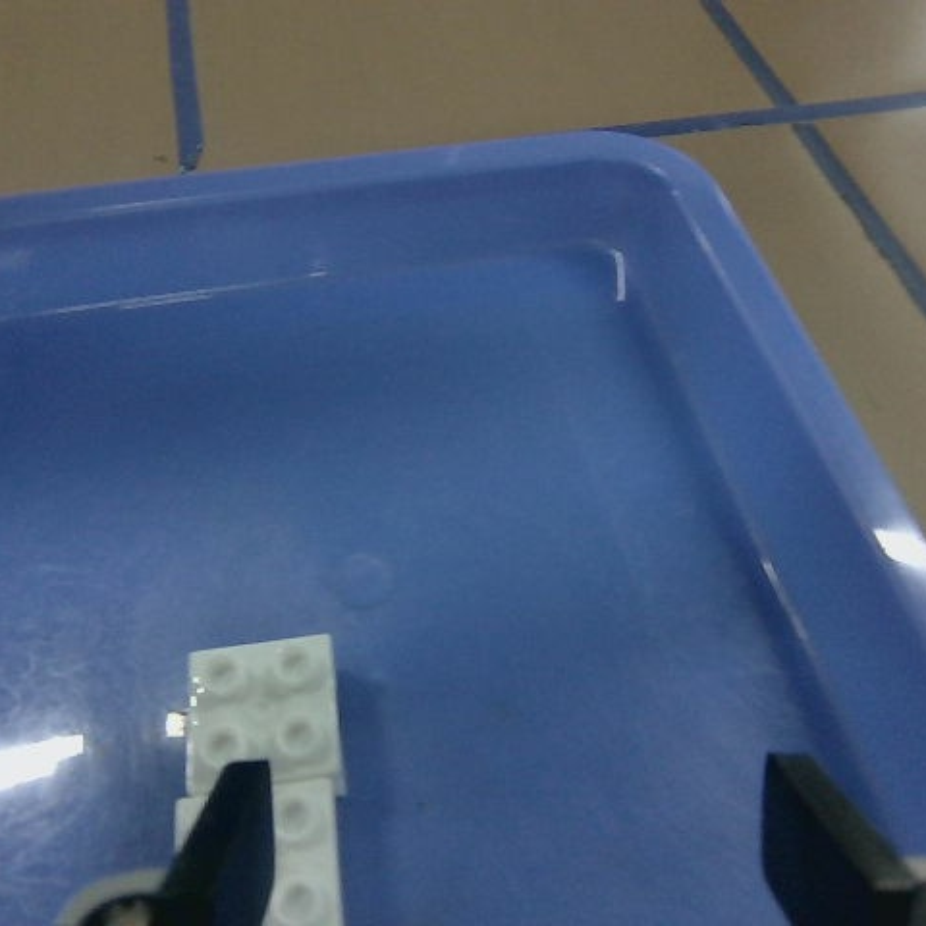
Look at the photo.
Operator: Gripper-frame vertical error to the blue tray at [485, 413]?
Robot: up 60 mm
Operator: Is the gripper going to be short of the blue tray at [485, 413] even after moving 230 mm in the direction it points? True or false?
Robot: false
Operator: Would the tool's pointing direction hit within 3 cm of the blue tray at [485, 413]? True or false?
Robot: false
